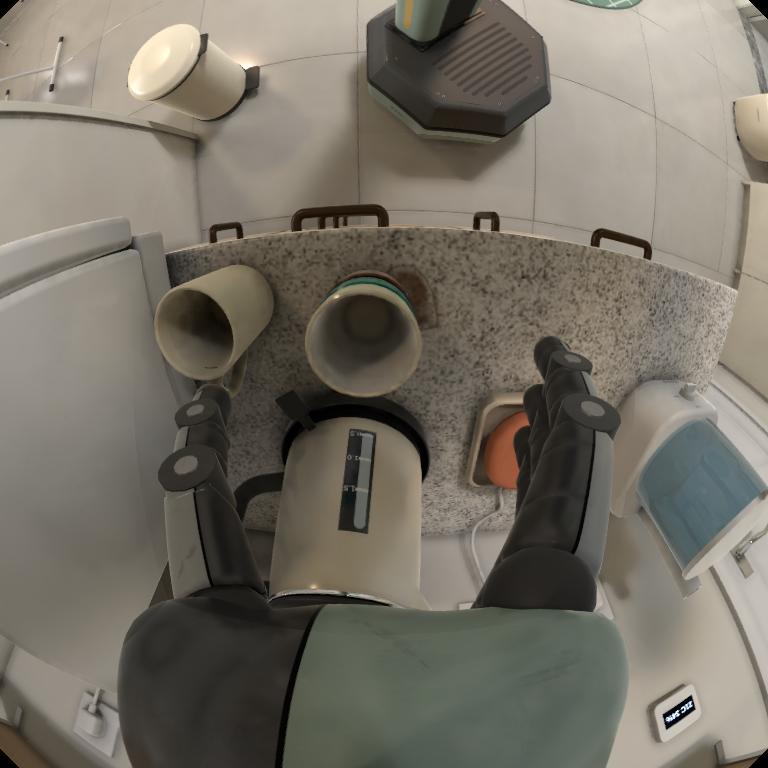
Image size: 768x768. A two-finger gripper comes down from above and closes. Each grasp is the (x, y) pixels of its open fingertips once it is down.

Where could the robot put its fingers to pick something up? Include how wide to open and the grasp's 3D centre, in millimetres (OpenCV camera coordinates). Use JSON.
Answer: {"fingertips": [[315, 303], [421, 321]], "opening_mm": 90, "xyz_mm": [-13, -60, 259]}

